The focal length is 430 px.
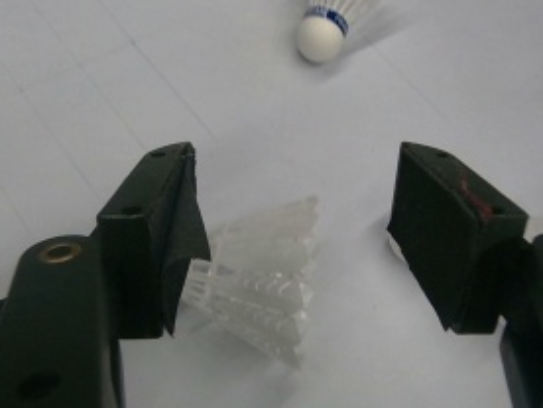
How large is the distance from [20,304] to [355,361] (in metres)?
0.146

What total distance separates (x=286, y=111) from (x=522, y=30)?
0.195 m

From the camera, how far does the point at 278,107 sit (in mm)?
227

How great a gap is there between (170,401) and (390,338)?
0.095m

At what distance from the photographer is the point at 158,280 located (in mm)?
81

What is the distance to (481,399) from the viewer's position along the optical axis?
0.601 ft

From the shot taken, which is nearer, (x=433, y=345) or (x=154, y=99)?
(x=433, y=345)

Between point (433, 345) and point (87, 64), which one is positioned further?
point (87, 64)

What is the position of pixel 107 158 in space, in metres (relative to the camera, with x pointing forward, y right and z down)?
(0.196, -0.075, -0.021)

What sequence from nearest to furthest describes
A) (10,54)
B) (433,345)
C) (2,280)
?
1. (2,280)
2. (433,345)
3. (10,54)

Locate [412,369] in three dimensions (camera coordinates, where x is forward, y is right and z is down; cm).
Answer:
(18.3, 6.1, 7.1)

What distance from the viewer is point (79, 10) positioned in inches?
9.00

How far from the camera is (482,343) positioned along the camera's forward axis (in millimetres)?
194

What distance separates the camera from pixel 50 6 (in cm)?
22.6

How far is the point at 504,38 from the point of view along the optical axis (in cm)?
28.8

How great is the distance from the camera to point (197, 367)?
16.7cm

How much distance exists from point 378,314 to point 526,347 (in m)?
0.122
